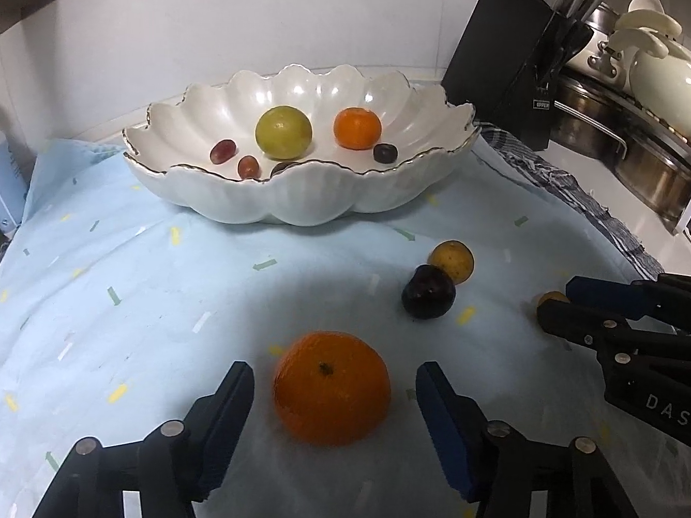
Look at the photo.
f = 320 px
### To pick up the orange fruit at (331, 387), how wide is it across (centimetres)? Number only.
4

### So how far away from us is the orange fruit at (331, 387) in this picture (centimetres)? Number only.
10

### depth from camera for the white scalloped bowl at (331, 182)
Report lengths in centimetres. Number only.
14

